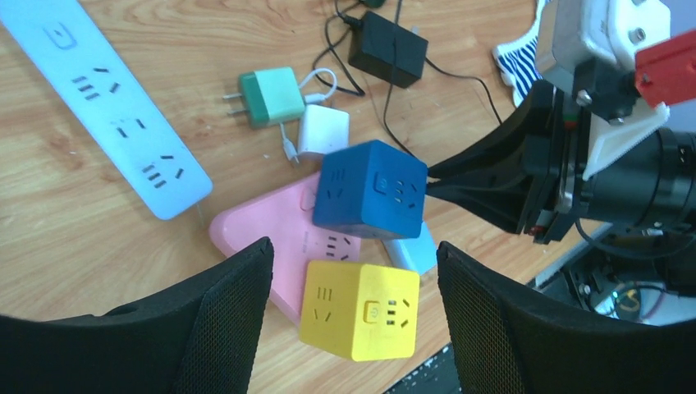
If you read the image row by row starting at the bottom edge, which of the blue socket cube located at [373, 178] or the plug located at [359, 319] comes up first?
=> The plug
If the camera image were accidentally flipped horizontally once, which side of the gripper would the pink adapter be on, right or left?
=> Right
